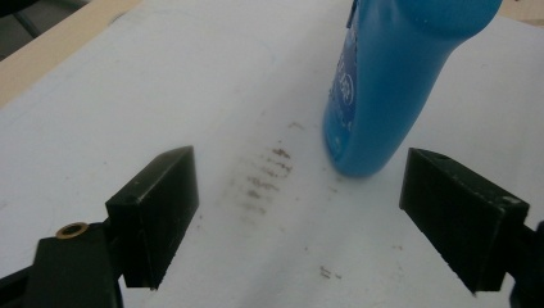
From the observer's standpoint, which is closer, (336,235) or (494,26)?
(336,235)

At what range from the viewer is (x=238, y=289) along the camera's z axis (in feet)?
0.632

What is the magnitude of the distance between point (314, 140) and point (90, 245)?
0.210 m

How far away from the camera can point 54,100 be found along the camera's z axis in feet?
0.905

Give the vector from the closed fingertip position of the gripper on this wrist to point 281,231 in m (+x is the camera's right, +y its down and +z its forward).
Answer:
(-0.002, 0.051, 0.099)

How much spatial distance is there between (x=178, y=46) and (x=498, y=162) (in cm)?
33.8

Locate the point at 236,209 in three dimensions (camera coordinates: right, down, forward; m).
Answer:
(-0.028, 0.044, 0.221)

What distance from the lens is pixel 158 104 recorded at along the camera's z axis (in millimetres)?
273

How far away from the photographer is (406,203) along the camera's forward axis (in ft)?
0.324

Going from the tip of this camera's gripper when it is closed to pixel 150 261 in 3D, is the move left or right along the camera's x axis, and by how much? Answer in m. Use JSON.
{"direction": "left", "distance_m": 0.041}

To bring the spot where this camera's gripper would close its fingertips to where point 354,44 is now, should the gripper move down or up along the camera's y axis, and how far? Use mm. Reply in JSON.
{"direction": "up", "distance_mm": 73}

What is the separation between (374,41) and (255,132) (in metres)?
0.137

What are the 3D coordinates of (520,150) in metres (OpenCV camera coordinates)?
(0.222, -0.003, 0.248)

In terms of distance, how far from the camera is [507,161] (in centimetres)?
24.3

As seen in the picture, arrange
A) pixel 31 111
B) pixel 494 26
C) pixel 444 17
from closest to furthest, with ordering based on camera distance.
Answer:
pixel 444 17
pixel 31 111
pixel 494 26

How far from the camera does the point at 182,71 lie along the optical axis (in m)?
0.295

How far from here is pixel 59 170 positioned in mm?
237

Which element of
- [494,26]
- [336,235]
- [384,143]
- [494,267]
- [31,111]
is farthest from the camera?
[494,26]

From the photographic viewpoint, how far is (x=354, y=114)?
7.05 inches

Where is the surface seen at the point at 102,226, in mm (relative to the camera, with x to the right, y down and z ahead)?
(-41, 18, 67)

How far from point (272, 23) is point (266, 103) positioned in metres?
0.123

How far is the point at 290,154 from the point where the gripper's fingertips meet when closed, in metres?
0.132

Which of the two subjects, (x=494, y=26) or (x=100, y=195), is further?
(x=494, y=26)

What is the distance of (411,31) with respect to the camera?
121 mm

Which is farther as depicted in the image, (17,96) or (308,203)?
(17,96)

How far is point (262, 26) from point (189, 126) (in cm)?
15.9

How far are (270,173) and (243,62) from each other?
136mm
